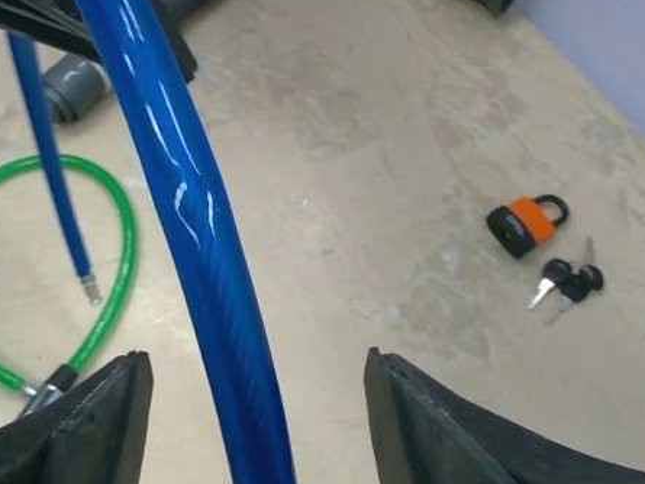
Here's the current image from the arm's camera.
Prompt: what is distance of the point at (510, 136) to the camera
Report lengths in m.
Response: 0.628

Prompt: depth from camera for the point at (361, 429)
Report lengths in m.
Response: 0.503

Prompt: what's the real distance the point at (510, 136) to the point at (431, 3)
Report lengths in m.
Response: 0.187

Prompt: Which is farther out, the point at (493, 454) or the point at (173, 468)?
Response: point at (173, 468)

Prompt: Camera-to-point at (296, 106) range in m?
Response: 0.633

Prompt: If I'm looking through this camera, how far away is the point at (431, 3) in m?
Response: 0.700

